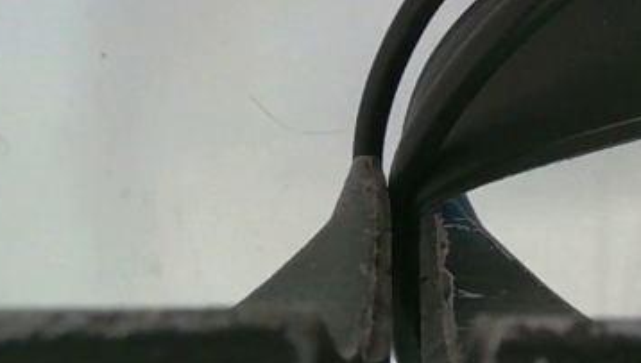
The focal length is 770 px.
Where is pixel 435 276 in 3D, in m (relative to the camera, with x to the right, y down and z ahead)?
(0.014, 0.011, 0.092)

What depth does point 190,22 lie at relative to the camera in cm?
46.1

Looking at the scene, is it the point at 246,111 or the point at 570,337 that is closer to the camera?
the point at 570,337

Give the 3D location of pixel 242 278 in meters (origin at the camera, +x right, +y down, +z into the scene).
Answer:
(-0.040, 0.051, 0.433)

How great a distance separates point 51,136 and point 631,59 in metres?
0.405

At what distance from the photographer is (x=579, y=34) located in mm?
113

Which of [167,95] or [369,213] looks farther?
[167,95]

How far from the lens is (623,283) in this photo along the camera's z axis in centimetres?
40.1

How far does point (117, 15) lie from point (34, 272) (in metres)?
0.152

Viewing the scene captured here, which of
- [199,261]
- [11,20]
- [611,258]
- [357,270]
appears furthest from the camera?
[11,20]

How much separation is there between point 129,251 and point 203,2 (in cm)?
14.8

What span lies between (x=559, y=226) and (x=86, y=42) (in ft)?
0.962

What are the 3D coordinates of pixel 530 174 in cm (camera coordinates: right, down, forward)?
(11.7, -0.4, 41.7)

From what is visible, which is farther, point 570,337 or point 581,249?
point 581,249

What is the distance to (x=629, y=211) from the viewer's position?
1.331 feet

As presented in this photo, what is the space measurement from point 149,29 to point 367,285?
1.321ft

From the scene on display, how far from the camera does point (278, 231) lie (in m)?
0.434

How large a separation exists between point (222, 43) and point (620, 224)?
0.813 ft

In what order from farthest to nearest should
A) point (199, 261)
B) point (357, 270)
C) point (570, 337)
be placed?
point (199, 261) → point (357, 270) → point (570, 337)

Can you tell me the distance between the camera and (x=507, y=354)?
0.114ft

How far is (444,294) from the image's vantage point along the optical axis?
0.086 metres

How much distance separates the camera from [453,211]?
11.5 centimetres

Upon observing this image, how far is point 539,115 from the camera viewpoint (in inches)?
4.31
